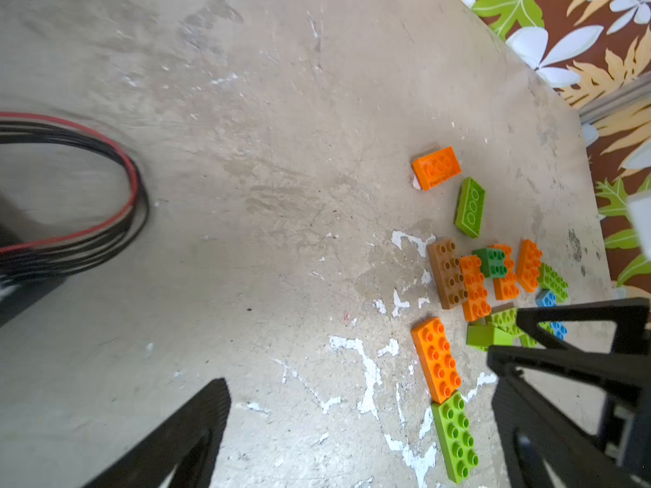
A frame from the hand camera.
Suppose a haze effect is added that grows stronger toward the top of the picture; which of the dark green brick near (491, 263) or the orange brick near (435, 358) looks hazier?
The dark green brick.
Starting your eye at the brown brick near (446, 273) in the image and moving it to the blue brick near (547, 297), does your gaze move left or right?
Right.
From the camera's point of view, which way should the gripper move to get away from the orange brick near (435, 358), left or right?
Left.
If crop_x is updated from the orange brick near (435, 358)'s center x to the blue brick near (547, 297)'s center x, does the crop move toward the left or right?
Right.
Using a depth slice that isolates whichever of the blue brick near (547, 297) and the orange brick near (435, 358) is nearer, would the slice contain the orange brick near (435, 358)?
Yes.
